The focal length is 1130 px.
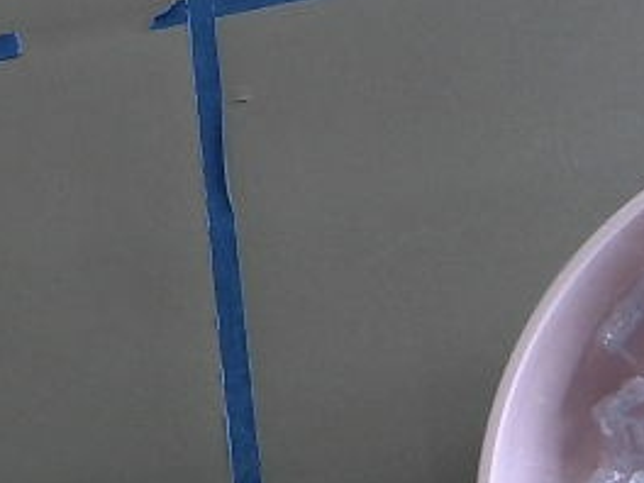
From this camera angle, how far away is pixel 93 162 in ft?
1.33

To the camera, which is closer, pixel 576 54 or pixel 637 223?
pixel 637 223

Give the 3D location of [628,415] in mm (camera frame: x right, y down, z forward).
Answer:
(84, 48, 325)

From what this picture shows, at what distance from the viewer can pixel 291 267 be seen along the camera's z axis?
388 mm

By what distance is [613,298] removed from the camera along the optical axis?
0.31 metres

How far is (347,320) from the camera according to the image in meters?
0.38

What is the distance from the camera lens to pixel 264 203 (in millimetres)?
392

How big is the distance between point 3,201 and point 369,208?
136 millimetres

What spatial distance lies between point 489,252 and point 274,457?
9.8 centimetres

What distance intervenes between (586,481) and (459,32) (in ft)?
0.50

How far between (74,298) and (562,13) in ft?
0.64

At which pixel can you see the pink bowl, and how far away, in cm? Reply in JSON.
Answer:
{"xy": [520, 401], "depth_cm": 28.1}

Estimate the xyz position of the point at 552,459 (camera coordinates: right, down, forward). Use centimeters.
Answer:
(6.3, 5.9, 32.1)

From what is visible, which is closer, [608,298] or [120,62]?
[608,298]

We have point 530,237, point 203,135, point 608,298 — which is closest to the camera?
point 608,298

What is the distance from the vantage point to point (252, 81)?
0.40m

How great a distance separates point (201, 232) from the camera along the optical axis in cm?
39.5

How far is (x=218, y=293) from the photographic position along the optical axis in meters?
0.39
